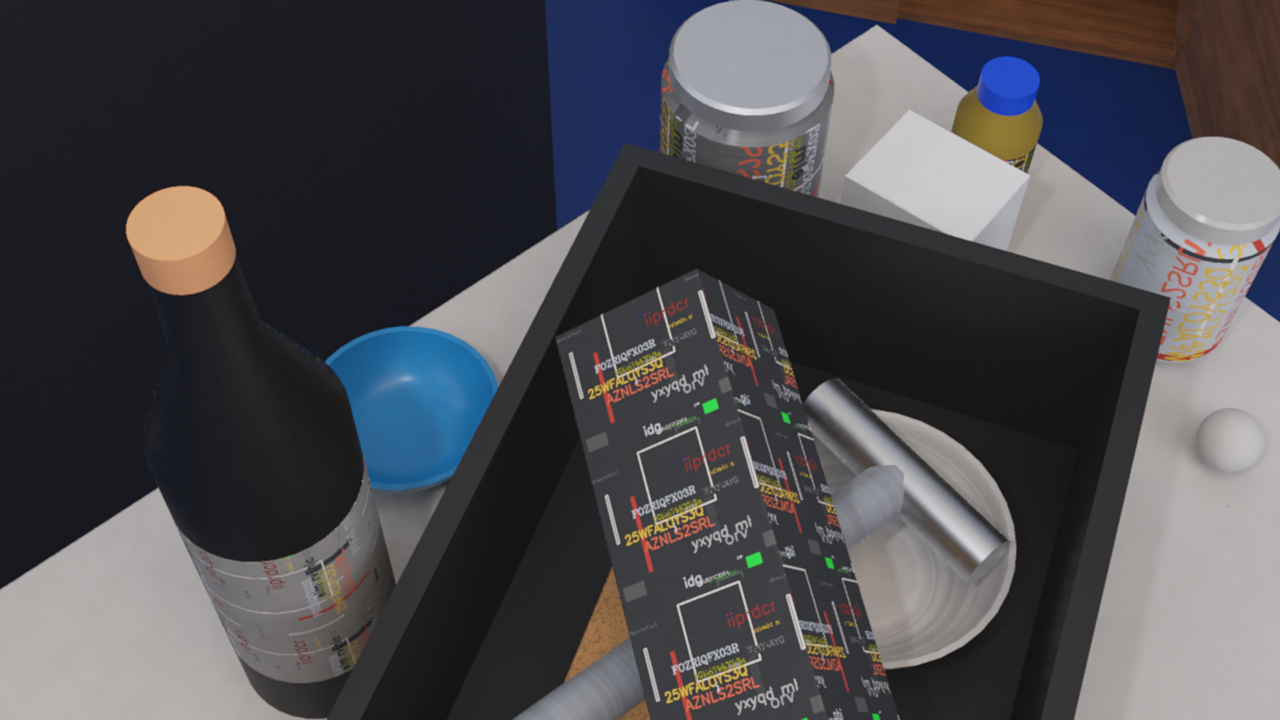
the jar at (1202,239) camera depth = 75 cm
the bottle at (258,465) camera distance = 56 cm
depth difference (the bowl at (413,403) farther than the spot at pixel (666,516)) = 21 cm
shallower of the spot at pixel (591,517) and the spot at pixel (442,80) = the spot at pixel (591,517)
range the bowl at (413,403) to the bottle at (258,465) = 26 cm
